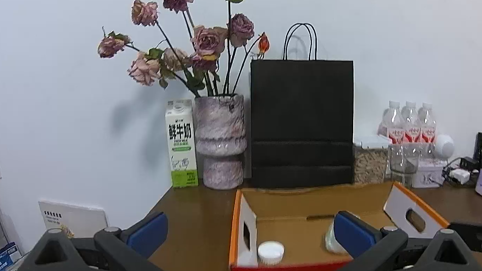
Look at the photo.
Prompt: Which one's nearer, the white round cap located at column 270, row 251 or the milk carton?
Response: white round cap

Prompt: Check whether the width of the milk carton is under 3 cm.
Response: nope

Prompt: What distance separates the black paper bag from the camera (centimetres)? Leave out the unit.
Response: 61.7

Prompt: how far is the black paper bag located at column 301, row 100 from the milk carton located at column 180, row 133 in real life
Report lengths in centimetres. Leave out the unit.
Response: 32.0

